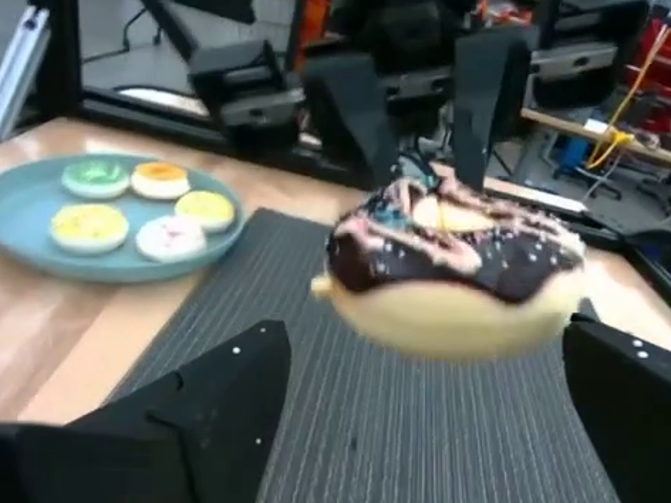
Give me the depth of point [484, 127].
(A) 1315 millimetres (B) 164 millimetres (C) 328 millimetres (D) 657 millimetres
B
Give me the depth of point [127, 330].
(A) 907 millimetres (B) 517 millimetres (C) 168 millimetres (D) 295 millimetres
D
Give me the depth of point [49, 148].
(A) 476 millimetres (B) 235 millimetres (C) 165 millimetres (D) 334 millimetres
A
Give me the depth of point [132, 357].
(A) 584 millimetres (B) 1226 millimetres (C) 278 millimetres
C
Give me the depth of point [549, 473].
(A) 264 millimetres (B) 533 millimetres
A
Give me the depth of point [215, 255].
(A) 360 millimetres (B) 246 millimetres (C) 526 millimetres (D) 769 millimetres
A
